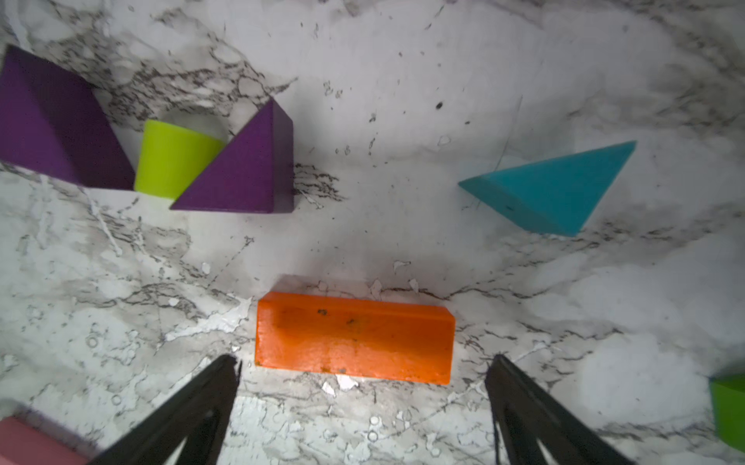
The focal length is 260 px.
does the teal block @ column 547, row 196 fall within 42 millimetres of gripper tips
no

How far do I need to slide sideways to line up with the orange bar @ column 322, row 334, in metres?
left by 0.020 metres

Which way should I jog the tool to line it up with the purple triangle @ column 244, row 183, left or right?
left

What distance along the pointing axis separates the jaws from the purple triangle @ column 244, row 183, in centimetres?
about 3.5 centimetres

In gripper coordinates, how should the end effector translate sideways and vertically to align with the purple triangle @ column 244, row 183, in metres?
left by 0.048 metres, then up by 0.057 metres

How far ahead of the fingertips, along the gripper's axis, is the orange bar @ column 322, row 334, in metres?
about 0.022 metres

